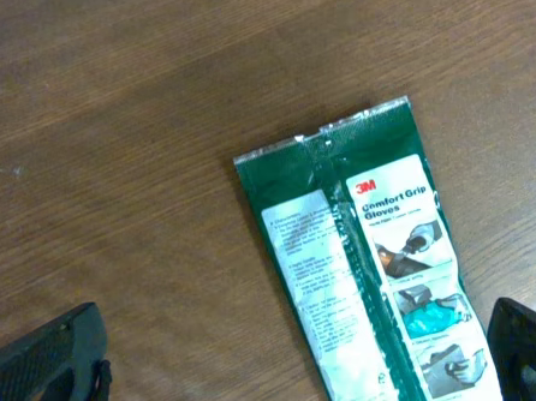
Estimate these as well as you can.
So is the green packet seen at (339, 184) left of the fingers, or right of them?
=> right
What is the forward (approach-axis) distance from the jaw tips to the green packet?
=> 20.3 cm
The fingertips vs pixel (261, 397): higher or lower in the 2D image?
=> higher
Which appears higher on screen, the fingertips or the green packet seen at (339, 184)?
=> the green packet seen at (339, 184)
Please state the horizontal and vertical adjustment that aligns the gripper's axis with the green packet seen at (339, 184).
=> right by 3.1 cm, down by 6.1 cm
